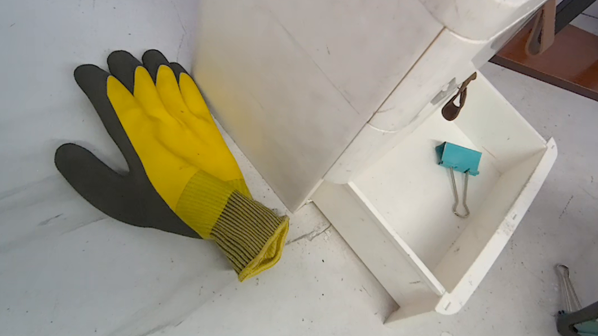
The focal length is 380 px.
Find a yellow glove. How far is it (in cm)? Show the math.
Location: (192, 170)
Edge pixels: (159, 193), (227, 147)
Apparent span = √((227 - 159)² + (193 - 147)²) = 82 px
Physical span ≈ 7.5 cm
Depth = focal length × physical span / apparent span = 380 × 7.5 / 82 = 34.8 cm
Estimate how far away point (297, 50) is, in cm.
25.3
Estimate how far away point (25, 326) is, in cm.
26.4
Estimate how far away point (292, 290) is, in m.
0.337
